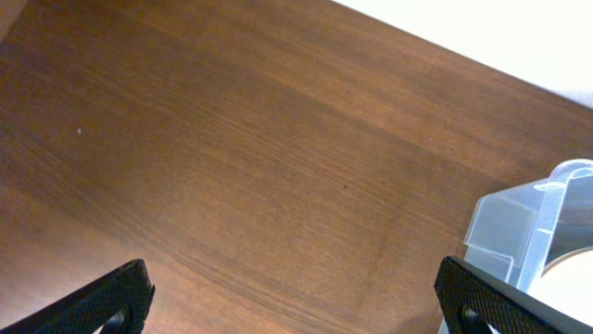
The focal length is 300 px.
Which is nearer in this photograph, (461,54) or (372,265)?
(372,265)

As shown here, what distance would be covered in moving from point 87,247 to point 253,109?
0.898 feet

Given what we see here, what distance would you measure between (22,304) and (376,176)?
46.4 centimetres

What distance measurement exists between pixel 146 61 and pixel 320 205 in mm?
311

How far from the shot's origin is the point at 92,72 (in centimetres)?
41.4

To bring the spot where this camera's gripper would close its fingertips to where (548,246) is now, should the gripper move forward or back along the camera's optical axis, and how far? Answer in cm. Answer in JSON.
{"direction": "forward", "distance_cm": 14.7}

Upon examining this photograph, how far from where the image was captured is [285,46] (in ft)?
1.382

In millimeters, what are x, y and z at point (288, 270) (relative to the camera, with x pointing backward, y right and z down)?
(-371, -10, 126)

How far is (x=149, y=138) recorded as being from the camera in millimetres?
399

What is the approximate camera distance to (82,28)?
0.425m

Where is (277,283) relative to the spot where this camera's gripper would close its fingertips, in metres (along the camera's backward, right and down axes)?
(-0.273, -0.023, 0.108)

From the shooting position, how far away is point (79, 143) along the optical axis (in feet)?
1.303

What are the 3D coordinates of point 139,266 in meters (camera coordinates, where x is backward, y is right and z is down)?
(-0.090, -0.047, 0.030)

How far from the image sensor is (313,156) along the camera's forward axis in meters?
0.395

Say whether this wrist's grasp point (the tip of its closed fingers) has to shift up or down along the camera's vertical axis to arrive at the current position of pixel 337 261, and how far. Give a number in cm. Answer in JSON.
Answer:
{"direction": "down", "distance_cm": 8.2}

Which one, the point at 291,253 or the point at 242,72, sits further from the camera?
the point at 242,72

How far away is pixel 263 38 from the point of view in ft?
1.389

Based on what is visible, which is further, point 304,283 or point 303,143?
point 303,143

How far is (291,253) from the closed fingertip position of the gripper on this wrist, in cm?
28.9

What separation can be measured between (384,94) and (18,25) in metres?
0.526

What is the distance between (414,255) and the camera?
375 millimetres

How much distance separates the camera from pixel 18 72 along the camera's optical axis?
413 millimetres

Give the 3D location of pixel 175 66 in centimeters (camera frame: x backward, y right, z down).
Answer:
(-41.6, -16.9, -14.1)

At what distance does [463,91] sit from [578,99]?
155 millimetres

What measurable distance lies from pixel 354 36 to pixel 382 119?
12.6 centimetres
